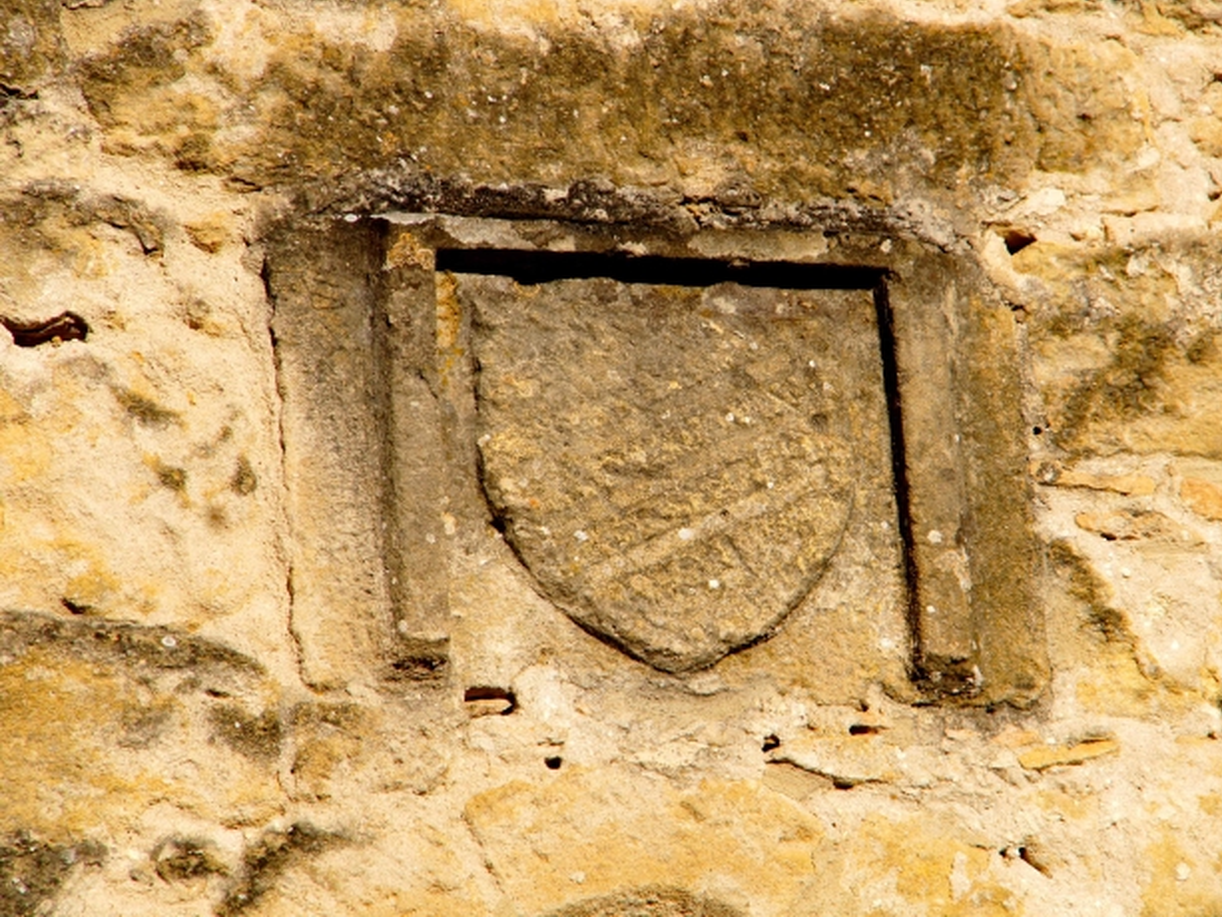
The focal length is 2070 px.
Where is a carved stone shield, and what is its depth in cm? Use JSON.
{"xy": [664, 451], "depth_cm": 200.2}
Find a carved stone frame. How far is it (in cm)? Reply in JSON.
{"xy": [417, 463], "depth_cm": 192.6}
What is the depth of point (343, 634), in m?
1.907
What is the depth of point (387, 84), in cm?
198.1
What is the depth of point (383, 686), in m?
1.910
